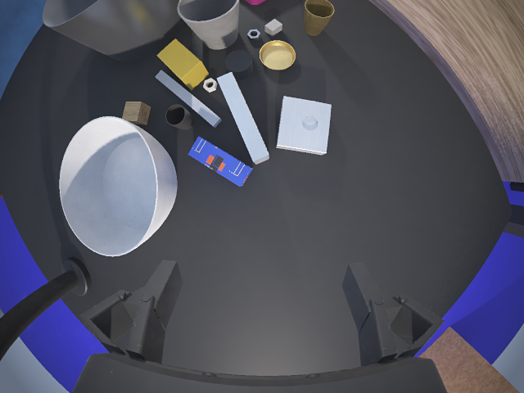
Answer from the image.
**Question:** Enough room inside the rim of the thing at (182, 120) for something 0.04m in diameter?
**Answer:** No

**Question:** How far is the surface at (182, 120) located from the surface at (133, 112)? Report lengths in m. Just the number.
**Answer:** 0.10

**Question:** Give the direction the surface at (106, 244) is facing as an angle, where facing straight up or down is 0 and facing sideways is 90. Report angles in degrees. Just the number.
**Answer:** 85

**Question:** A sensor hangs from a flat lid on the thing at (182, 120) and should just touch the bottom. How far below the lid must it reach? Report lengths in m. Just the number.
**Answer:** 0.04

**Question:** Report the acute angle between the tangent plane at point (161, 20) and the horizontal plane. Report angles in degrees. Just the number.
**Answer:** 84

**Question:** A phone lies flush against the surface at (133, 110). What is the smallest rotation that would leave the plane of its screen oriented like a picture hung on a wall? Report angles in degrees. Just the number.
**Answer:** 90

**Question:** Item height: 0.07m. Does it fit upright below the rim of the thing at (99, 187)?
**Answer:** Yes

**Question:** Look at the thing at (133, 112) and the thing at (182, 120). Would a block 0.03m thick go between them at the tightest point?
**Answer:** Yes

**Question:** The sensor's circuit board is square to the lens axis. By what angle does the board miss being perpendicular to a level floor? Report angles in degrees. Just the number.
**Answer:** 84

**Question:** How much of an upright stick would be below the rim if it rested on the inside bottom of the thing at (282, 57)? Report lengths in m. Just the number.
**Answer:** 0.01

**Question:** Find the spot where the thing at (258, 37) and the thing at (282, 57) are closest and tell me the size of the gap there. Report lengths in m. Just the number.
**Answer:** 0.02

